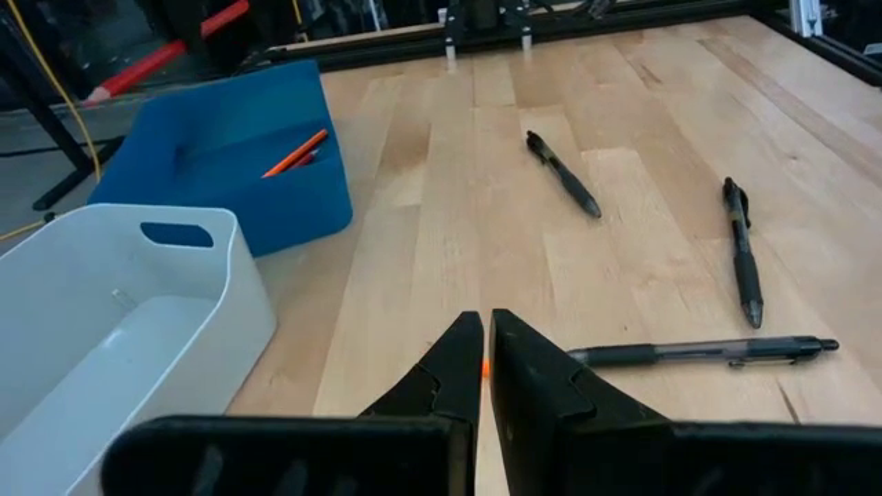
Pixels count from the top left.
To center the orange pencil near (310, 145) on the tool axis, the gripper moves 15.1 cm to the left and 0.2 cm up.
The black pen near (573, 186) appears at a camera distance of 35.1 cm.
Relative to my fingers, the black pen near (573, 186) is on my right.
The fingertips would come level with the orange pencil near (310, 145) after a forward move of 37.7 cm.
